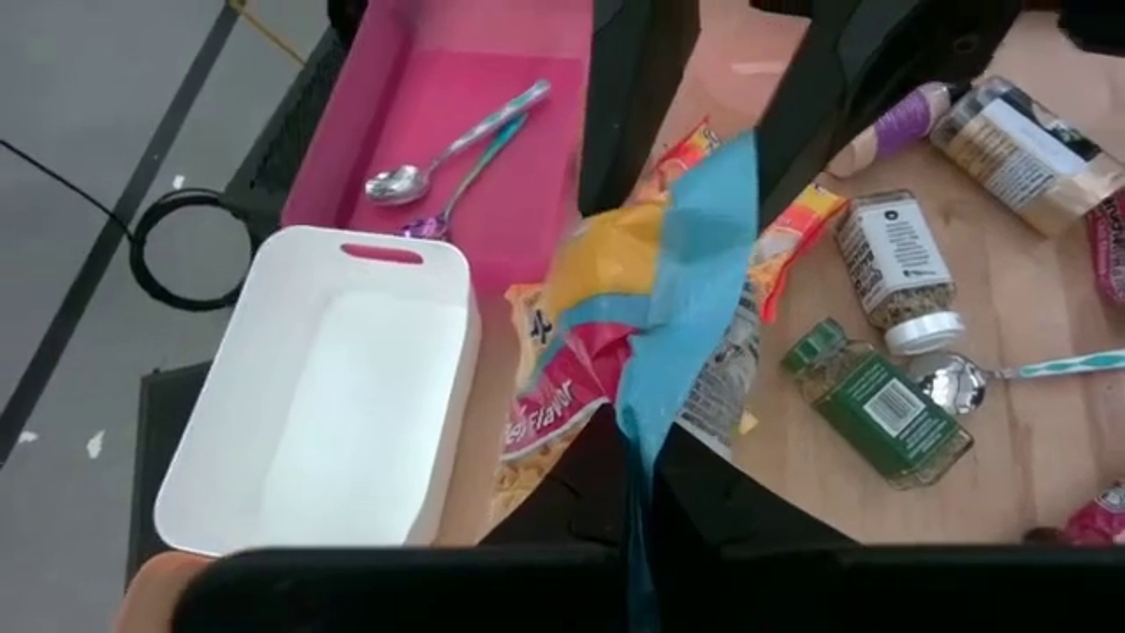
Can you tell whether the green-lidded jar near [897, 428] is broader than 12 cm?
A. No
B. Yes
A.

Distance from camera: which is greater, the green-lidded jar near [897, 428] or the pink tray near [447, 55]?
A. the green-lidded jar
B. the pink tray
B.

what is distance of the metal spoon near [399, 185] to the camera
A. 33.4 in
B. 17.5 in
B.

